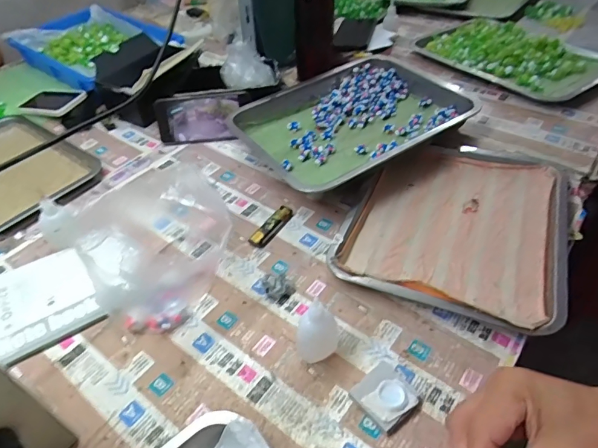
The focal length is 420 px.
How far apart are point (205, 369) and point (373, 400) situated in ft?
0.565

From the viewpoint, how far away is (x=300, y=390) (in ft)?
1.379

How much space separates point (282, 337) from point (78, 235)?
304mm

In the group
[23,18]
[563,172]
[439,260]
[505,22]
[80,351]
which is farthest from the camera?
[23,18]

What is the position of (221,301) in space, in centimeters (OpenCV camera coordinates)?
(-9.2, 9.3, 50.3)

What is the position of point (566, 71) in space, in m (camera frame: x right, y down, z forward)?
(0.465, -0.265, 0.741)

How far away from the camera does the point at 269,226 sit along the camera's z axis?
1.880 ft

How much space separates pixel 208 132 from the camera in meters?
0.717

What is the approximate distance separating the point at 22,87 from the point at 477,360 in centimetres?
98.1

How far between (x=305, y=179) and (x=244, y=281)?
0.188 meters

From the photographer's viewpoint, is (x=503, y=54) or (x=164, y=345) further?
(x=503, y=54)

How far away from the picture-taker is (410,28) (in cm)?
88.5

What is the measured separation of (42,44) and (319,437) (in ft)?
3.188

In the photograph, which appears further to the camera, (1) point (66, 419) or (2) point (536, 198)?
(2) point (536, 198)

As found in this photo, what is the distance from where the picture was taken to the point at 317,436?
1.268 feet

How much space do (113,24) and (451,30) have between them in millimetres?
740

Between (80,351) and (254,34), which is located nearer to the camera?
(80,351)

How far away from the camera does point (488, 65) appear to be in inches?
29.41

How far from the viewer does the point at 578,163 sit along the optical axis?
0.591 metres

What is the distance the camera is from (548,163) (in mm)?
593

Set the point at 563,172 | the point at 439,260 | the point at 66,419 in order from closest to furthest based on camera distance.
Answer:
1. the point at 66,419
2. the point at 439,260
3. the point at 563,172

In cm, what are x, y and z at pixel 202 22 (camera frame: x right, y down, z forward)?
(-22.8, -47.4, 99.2)

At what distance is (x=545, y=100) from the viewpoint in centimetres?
67.6
